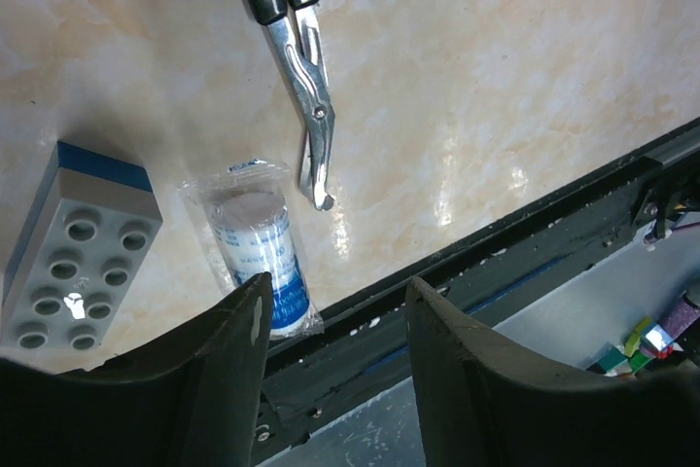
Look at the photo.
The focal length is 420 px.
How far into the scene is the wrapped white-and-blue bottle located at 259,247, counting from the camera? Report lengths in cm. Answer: Roughly 18.6 cm.
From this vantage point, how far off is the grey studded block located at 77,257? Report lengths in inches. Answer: Looks like 5.3 in.
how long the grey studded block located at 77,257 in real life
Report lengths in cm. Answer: 7.3 cm.
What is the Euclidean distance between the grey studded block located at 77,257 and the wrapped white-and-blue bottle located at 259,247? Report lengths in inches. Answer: Estimated: 2.8 in.
